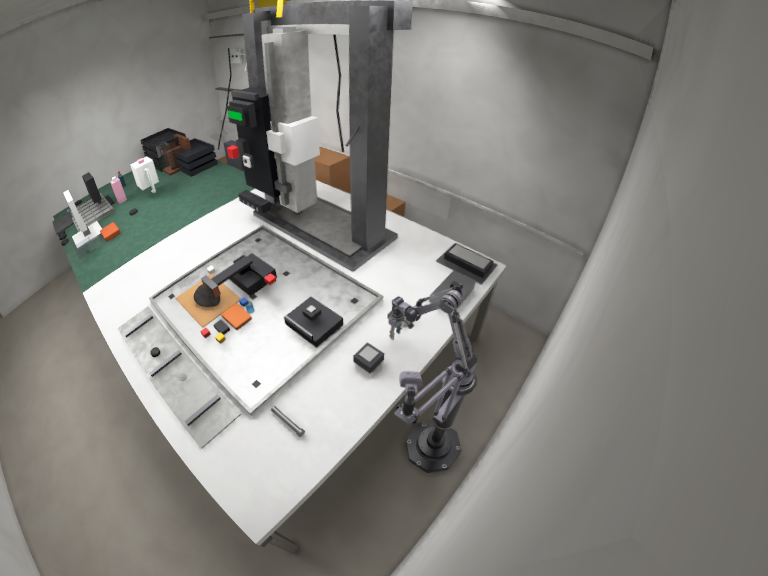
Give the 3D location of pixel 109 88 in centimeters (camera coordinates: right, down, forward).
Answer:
(-314.0, -228.2, 293.2)

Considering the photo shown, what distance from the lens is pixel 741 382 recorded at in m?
0.065

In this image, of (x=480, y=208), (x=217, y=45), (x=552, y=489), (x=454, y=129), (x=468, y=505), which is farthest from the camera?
(x=217, y=45)

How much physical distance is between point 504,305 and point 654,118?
250.8 centimetres

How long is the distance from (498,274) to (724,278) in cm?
234.6

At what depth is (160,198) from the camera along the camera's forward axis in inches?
119.18

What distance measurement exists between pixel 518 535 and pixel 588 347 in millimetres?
286

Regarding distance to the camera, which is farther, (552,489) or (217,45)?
(217,45)

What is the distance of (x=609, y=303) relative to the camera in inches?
16.16

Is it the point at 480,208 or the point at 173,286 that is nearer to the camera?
the point at 173,286

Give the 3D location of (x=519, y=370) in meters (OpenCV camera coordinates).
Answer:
(1.084, 0.660, 2.753)

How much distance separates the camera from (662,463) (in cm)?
8.8

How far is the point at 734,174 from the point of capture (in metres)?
0.117

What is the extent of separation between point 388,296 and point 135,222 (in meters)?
2.408

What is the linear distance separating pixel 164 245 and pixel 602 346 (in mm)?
2934

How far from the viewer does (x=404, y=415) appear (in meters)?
1.100

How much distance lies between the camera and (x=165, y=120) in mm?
3761

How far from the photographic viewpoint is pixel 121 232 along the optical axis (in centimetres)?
263.2

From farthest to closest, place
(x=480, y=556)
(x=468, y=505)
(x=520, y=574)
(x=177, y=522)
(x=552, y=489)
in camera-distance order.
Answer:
(x=177, y=522) > (x=468, y=505) > (x=480, y=556) > (x=552, y=489) > (x=520, y=574)

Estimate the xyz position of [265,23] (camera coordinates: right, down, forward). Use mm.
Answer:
(-784, -1749, 1902)

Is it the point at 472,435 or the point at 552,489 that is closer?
the point at 552,489

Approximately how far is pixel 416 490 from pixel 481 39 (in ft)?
9.665

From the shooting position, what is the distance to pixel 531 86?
197.1 cm
